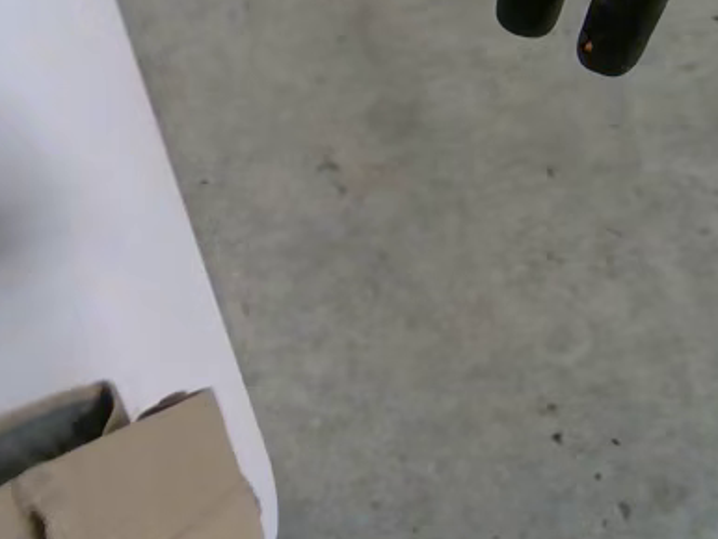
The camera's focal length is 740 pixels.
<question>The spot at 166,153 is how far from the camera?</question>
<answer>Estimated at 50.5 centimetres.</answer>
<question>Where along the depth axis is the spot at 462,456, counting from the camera?</question>
<answer>Roughly 55.1 centimetres.</answer>
<question>How far back from the lens is the spot at 536,296?</question>
<answer>Looks like 51.7 centimetres.</answer>
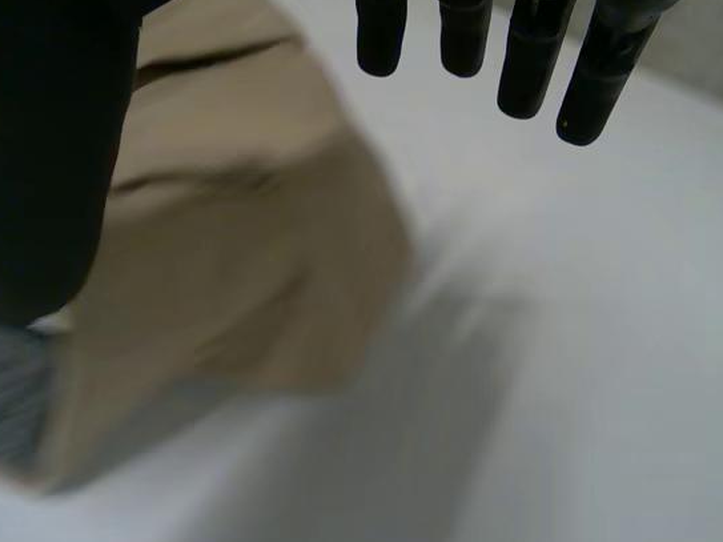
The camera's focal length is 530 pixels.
<question>The spot at 637,513 is how far from the camera?</question>
<answer>Estimated at 19.0 centimetres.</answer>
<question>Where along the depth axis is the spot at 590,374, counting from the camera?</question>
<answer>Roughly 23.3 centimetres.</answer>
<question>How far back from the lens is the spot at 591,147?</question>
<answer>Looks like 40.0 centimetres.</answer>
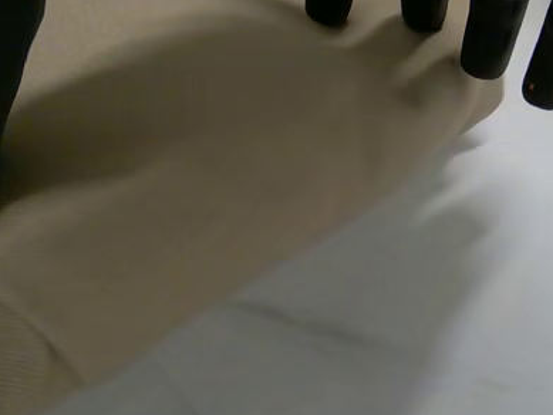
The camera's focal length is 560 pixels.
<question>The spot at 53,283 is how far from the camera?</question>
<answer>Estimated at 11.5 centimetres.</answer>
<question>Where along the depth axis is the spot at 266,407, counting from the camera?</question>
<answer>Roughly 12.1 centimetres.</answer>
<question>How far back from the lens is the spot at 329,283?</question>
<answer>Looks like 15.3 centimetres.</answer>
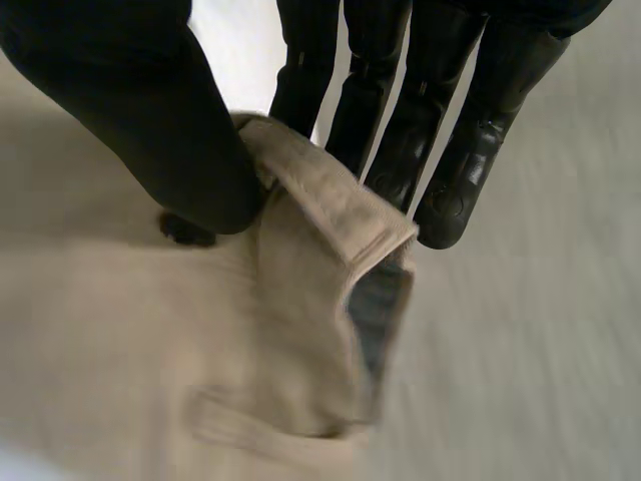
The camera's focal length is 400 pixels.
<question>The spot at 486,455 is how far from the camera?</question>
<answer>Estimated at 52.8 centimetres.</answer>
<question>Where along the depth axis is the spot at 597,384, counting from the camera?</question>
<answer>Roughly 49.4 centimetres.</answer>
<question>How far back from the lens is the spot at 410,467?</question>
<answer>Looks like 56.2 centimetres.</answer>
